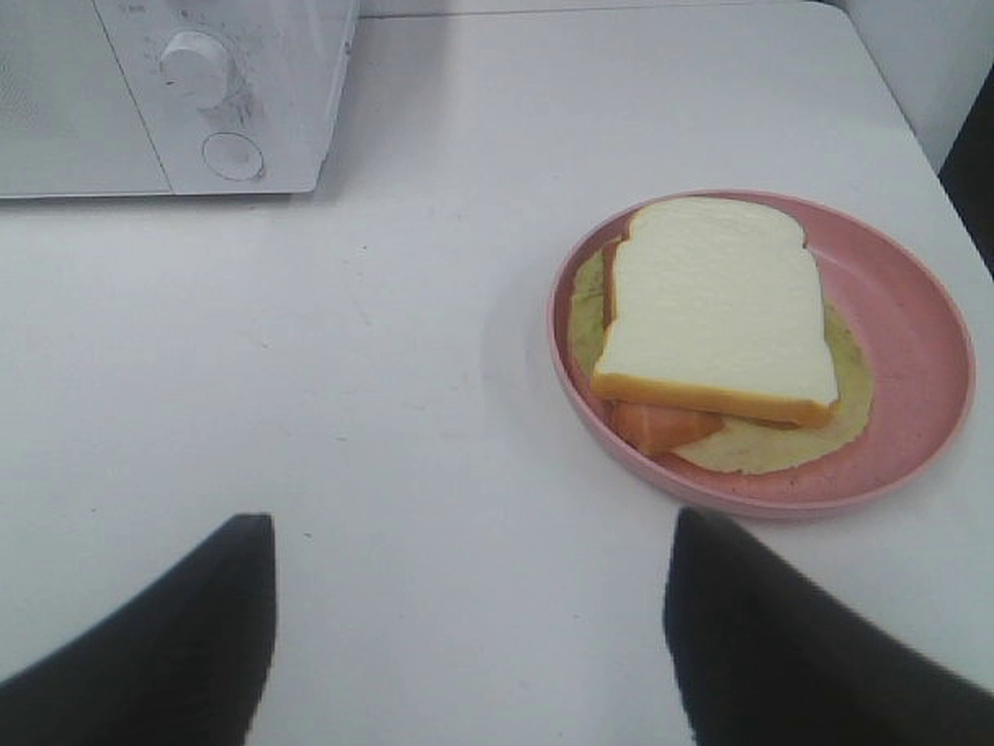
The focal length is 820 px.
The straight-line distance between the gripper tips and the knob at (x=197, y=62) is 0.39 m.
The straight-line distance between the gripper tips and the sandwich is 0.29 m.
The straight-line distance between the gripper tips and the pink plate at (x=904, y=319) is 0.40 m.
